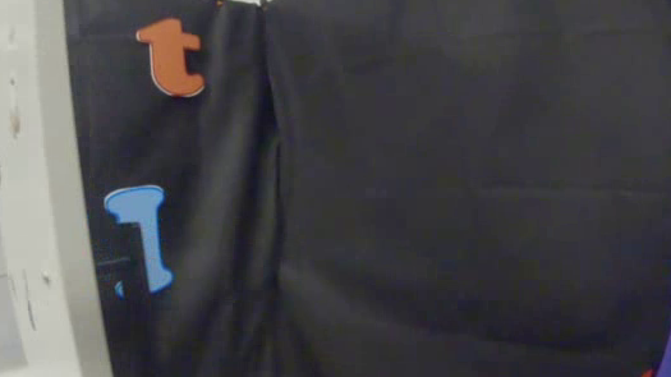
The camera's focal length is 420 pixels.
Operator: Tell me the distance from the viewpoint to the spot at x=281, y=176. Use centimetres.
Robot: 120.3 centimetres
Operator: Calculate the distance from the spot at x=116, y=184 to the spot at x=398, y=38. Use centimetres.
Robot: 78.3 centimetres
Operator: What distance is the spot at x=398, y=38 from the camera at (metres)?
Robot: 0.934 metres
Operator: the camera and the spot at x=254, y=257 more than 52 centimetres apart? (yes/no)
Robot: yes
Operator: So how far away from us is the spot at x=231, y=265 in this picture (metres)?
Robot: 1.091 metres
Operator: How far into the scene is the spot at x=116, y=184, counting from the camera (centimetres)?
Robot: 89.0 centimetres
